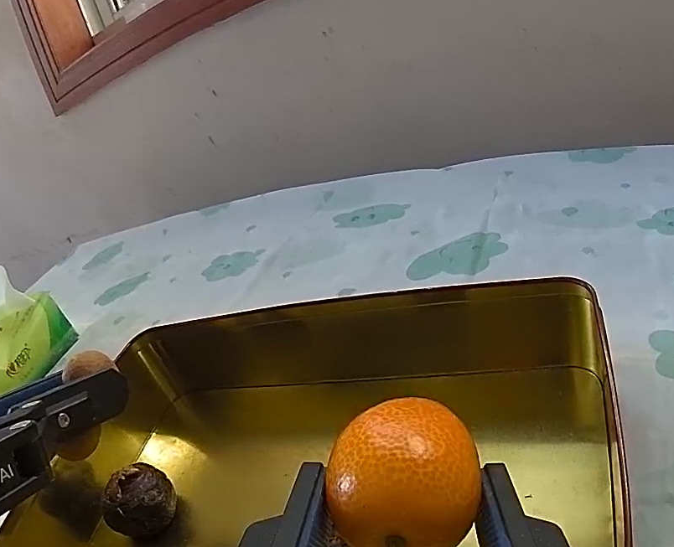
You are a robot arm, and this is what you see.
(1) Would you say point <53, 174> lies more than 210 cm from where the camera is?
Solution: No.
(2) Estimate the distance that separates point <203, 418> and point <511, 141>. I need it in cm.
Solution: 44.4 cm.
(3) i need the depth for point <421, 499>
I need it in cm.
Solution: 9.6 cm.
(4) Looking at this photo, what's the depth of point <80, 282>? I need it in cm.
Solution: 59.1 cm.
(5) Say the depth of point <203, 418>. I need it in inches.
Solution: 10.6 in.
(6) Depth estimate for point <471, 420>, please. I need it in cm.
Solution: 20.6 cm.
